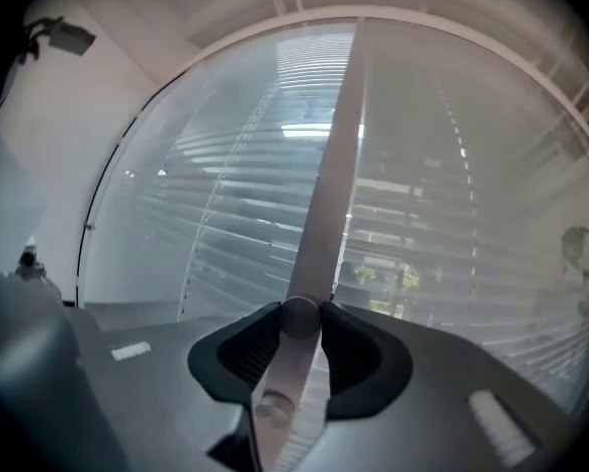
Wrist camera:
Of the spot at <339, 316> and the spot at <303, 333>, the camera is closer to the spot at <339, 316>.
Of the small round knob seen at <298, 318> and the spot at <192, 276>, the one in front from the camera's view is the small round knob seen at <298, 318>.
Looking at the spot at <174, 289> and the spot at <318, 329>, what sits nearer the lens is the spot at <318, 329>.
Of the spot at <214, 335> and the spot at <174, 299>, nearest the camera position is the spot at <214, 335>.
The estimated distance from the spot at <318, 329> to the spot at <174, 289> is twenty-one centimetres.
